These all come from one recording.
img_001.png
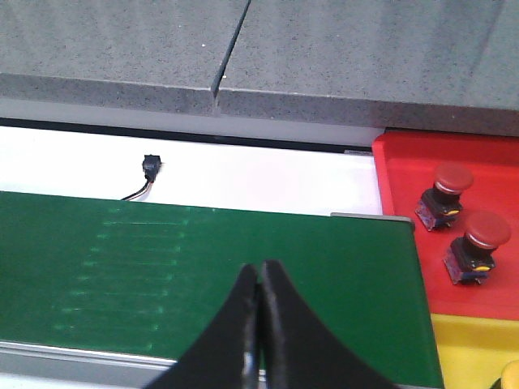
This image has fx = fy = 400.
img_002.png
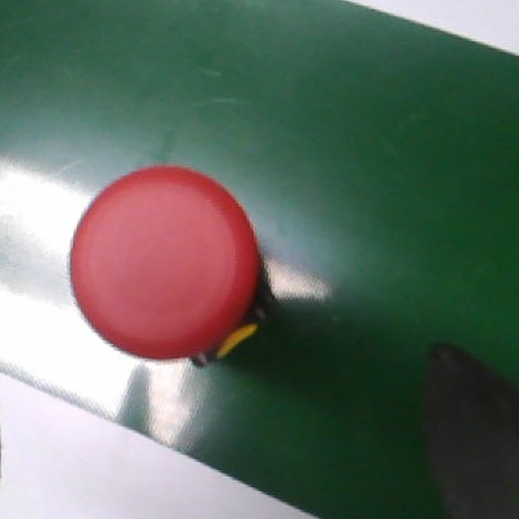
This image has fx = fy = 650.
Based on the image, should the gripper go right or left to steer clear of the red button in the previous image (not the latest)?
Left
